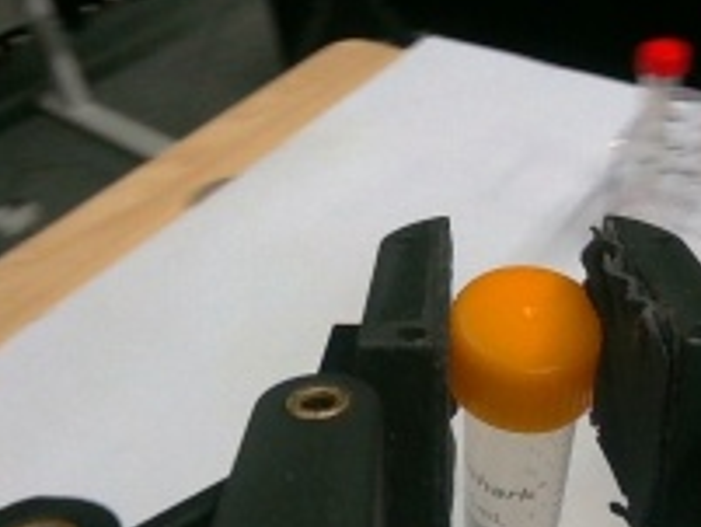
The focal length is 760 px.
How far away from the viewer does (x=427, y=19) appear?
4.854ft

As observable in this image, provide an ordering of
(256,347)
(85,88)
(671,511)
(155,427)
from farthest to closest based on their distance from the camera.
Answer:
1. (85,88)
2. (256,347)
3. (155,427)
4. (671,511)

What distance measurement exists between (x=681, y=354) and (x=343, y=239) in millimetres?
411

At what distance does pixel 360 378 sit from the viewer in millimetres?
76

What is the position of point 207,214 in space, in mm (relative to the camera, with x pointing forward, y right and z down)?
(516, -92, -32)

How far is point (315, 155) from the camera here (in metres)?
0.554

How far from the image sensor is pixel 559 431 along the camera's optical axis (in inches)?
3.71

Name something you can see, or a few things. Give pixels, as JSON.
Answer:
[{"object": "orange-capped clear plastic tube", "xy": [517, 434]}]

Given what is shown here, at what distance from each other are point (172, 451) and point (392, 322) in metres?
0.320

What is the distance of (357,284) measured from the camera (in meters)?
0.446

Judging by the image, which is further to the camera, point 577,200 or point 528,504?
point 577,200

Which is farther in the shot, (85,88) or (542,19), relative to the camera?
(85,88)

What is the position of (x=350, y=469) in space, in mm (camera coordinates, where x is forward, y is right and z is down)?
(62, 0, 17)

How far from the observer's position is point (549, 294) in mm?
93

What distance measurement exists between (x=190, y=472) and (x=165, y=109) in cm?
163.3

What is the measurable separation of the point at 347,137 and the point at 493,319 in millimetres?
485

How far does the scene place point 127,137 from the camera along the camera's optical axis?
1749 millimetres

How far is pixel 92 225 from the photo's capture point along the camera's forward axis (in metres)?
0.556
